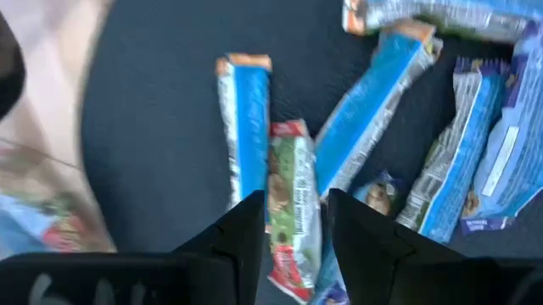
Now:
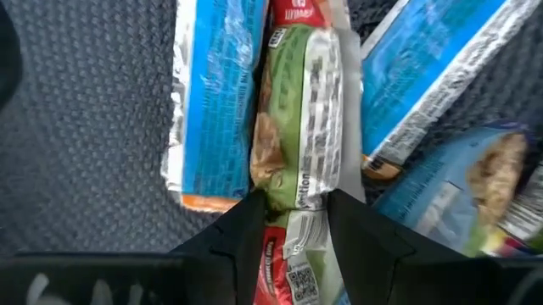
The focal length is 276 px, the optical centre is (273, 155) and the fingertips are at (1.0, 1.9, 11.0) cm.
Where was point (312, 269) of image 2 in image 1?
[308, 260]
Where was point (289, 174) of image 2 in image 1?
[289, 206]
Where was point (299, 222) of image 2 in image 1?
[298, 241]
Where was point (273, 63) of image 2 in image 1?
[276, 151]
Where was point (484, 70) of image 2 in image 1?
[368, 153]
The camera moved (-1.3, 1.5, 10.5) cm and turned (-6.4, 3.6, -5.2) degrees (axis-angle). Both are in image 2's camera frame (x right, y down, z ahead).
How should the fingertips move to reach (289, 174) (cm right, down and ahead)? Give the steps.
In image 1: (289, 206)
Lens distortion: too large to triangulate
Depth ≈ 9.6 cm
Right of the camera = (x − centre x) × depth ÷ focal length = (289 − 273) × 9.6 ÷ 276 = 0.6 cm
Down from the camera = (y − centre y) × depth ÷ focal length = (174 − 155) × 9.6 ÷ 276 = 0.7 cm
From the fingertips = (right, down, depth) − fingertips = (0.6, 0.7, 9.6) − (1.0, 1.9, 11.0) = (-0.4, -1.2, -1.4) cm
If I closed now, would that point be between the fingertips? maybe
